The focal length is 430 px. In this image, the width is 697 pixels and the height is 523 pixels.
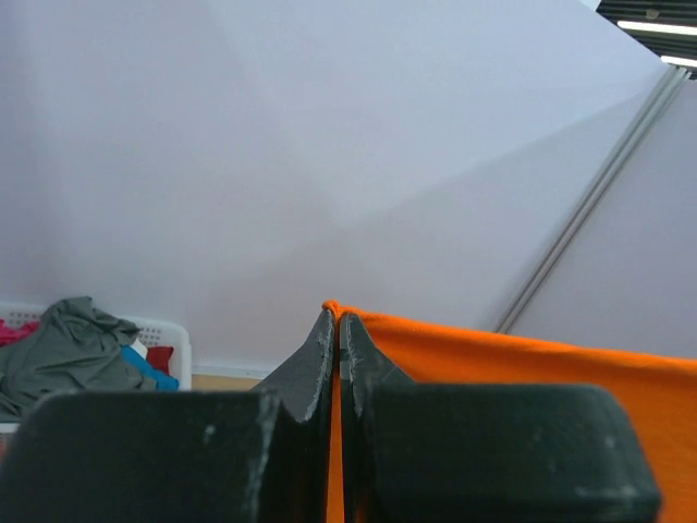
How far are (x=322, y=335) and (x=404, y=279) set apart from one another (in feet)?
2.867

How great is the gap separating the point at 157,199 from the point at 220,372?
410mm

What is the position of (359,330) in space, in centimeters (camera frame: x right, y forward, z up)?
(0.3, 12.0, -1.9)

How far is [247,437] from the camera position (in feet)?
0.103

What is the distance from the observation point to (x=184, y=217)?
2.447ft

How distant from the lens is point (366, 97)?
0.729m

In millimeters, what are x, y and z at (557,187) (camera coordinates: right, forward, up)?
(472, 968, 173)

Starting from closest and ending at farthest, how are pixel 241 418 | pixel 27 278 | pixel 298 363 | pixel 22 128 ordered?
pixel 241 418, pixel 298 363, pixel 22 128, pixel 27 278

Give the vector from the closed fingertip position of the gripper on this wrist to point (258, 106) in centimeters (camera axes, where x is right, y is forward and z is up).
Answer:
(-14.2, 53.4, 27.1)

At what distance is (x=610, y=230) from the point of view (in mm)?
964

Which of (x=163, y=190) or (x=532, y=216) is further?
(x=532, y=216)

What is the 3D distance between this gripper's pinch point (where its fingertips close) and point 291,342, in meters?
0.849

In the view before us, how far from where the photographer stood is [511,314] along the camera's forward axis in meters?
1.142

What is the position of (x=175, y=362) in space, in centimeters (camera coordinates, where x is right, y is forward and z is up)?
(-32.7, 80.2, -18.5)

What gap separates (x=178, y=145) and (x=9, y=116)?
0.724 ft

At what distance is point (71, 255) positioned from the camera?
28.44 inches

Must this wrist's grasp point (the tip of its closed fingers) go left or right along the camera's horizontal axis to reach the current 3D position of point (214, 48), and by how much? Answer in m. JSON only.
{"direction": "left", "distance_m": 0.195}

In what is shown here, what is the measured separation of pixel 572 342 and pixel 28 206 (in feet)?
3.649

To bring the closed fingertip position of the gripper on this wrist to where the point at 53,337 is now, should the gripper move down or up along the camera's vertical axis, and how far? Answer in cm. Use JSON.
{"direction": "down", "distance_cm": 9.9}

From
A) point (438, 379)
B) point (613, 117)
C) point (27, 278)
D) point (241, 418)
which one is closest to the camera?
point (241, 418)

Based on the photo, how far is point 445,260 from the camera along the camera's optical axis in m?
0.986

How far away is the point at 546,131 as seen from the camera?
34.54 inches

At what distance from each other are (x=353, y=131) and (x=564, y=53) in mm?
429

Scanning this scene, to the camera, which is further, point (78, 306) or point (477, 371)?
point (78, 306)

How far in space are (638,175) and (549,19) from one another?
41.4 cm

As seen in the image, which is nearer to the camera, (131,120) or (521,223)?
(131,120)

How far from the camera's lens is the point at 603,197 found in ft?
3.250
